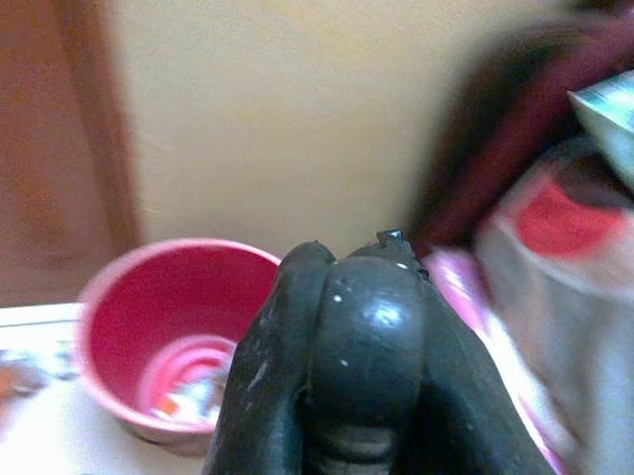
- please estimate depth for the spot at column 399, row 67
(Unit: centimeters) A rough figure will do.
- approx. 51 centimeters
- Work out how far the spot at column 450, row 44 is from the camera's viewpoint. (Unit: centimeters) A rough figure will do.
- approx. 49 centimeters
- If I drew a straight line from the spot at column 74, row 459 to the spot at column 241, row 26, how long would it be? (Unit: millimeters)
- approx. 678 millimeters
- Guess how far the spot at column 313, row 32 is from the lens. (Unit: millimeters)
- approx. 451 millimeters
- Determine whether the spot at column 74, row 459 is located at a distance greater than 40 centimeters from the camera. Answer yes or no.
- yes
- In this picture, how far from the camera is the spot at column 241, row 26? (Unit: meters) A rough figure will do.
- approx. 0.43 meters
